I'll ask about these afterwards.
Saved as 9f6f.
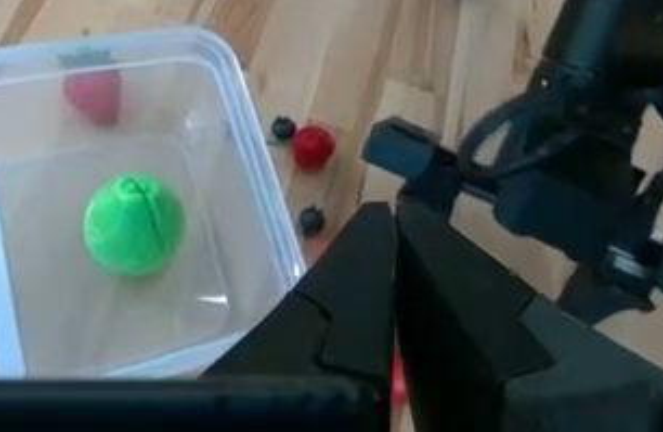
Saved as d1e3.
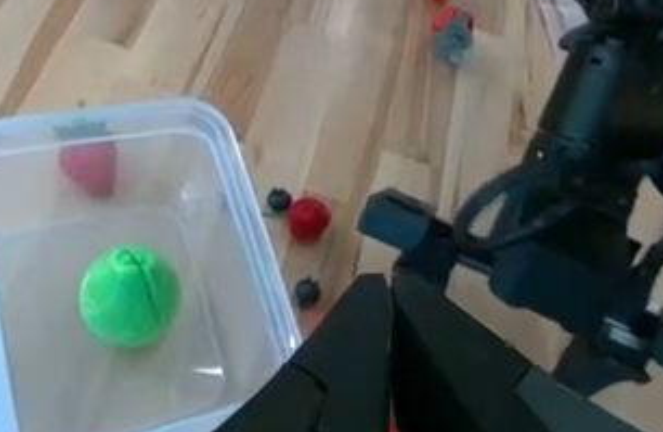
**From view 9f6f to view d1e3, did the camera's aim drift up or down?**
Up

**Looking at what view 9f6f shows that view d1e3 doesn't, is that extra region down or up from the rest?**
Down

